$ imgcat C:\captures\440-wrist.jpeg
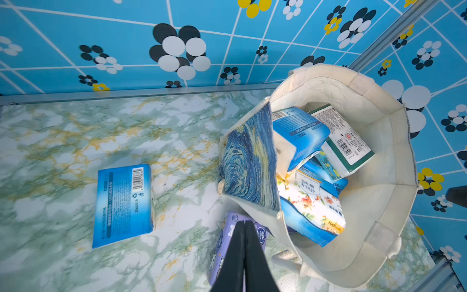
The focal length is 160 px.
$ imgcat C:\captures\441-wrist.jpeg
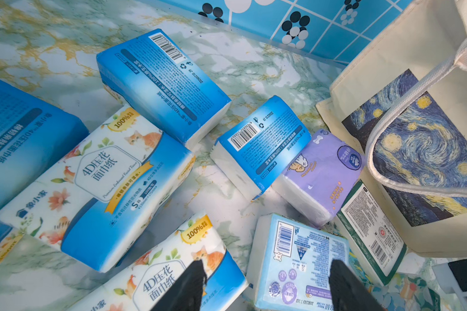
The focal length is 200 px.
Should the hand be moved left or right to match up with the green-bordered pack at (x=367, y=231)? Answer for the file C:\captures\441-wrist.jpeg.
Right, that's it.
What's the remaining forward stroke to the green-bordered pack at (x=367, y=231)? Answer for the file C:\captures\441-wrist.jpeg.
Estimated 18.3 cm.
